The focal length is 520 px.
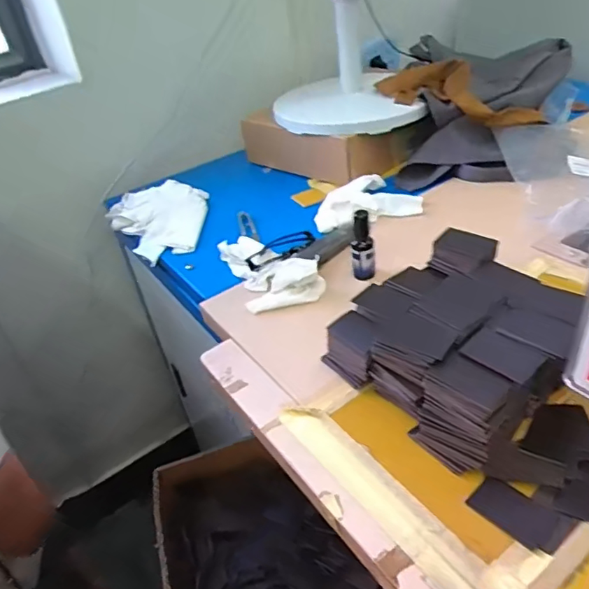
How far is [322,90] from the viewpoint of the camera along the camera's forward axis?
1.004 meters

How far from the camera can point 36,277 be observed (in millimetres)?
828

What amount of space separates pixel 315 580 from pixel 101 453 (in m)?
0.736

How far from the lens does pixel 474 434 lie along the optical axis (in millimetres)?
394

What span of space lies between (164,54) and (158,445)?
0.880 metres

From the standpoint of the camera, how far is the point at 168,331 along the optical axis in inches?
46.01

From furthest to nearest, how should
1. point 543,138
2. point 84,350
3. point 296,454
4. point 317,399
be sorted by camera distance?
point 84,350 > point 543,138 > point 317,399 > point 296,454

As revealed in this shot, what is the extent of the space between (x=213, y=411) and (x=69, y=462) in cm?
35.6

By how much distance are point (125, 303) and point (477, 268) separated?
762 millimetres

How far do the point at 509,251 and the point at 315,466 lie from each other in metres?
0.394

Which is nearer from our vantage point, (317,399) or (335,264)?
(317,399)

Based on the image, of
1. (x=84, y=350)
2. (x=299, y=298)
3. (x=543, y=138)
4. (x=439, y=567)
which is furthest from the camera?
(x=84, y=350)

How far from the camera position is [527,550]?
35.9 centimetres

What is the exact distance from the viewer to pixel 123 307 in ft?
3.483

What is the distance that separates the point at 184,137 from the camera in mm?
1044

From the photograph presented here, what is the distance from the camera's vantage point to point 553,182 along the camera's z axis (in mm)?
763

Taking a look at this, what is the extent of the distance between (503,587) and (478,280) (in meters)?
0.250

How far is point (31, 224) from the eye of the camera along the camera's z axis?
77.2cm

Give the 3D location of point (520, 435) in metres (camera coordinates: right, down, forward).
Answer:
(0.188, 0.117, 0.436)

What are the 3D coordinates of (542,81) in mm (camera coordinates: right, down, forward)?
(439, -377, 927)

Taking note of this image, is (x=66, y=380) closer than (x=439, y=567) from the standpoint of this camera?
No

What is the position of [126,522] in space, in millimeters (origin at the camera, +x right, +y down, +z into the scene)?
(-418, 570, 1308)

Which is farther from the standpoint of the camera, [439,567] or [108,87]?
[108,87]
